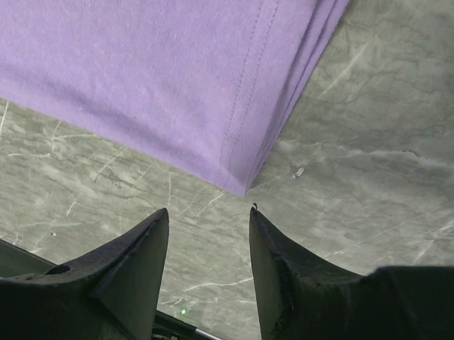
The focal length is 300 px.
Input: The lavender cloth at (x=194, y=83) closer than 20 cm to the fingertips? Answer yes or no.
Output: Yes.
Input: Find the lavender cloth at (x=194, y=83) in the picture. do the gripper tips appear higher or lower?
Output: Lower.
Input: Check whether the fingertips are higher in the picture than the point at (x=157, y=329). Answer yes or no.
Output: Yes.
